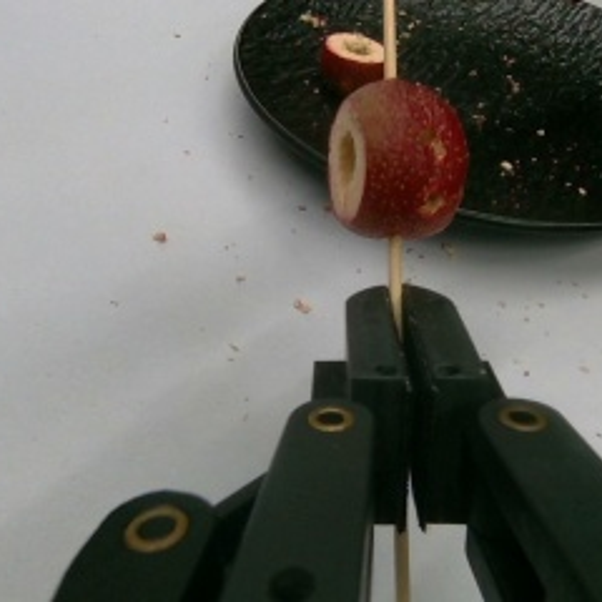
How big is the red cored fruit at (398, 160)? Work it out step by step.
Physical size ≈ 2.4 cm
Opposite edges: (398, 79), (398, 234)
Apparent size = 234 - 79 = 155 px
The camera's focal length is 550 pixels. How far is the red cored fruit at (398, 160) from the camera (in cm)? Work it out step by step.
Distance = focal length · physical size / apparent size = 550 · 2.4 / 155 = 8.5 cm
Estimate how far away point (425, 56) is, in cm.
26.1
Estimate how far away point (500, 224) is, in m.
0.169
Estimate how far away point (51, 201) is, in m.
0.187
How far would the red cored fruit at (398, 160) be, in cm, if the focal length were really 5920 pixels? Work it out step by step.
Distance = focal length · physical size / apparent size = 5920 · 2.4 / 155 = 91.7 cm
